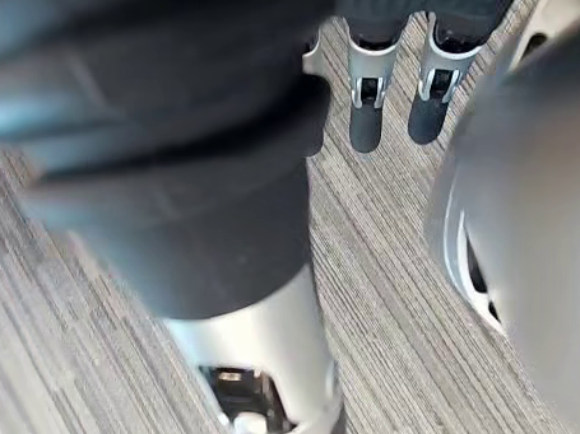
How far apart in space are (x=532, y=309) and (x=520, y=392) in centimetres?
59.2

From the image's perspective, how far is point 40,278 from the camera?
0.928 m

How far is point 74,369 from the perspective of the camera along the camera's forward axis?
90.1 centimetres

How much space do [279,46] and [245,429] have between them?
0.061 meters

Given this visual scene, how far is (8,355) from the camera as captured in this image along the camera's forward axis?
0.998 m

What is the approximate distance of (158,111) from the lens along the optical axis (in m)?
0.043

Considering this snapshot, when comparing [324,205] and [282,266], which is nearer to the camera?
[282,266]

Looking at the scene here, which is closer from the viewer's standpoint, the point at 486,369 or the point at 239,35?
the point at 239,35

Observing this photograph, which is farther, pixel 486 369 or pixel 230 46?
pixel 486 369

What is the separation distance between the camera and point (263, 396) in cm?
6.4

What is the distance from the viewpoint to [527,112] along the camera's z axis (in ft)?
0.246

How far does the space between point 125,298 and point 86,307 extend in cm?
11.9

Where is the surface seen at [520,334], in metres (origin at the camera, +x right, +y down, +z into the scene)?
(0.052, 0.026, 0.082)

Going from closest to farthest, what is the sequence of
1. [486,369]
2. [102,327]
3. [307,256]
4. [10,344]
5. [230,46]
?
[230,46] < [307,256] < [486,369] < [102,327] < [10,344]

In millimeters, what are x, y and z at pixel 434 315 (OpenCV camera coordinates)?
(217, 148, 564)

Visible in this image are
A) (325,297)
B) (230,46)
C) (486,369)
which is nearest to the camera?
(230,46)

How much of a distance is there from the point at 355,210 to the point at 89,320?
2.102 feet

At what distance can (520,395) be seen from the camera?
0.519 m

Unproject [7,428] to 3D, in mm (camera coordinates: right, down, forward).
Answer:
(-724, 544, 1026)

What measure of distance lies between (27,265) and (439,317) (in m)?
0.912

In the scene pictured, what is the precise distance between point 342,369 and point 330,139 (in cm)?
38.0

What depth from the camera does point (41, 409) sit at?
96.0 cm

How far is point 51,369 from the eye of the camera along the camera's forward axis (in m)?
0.934
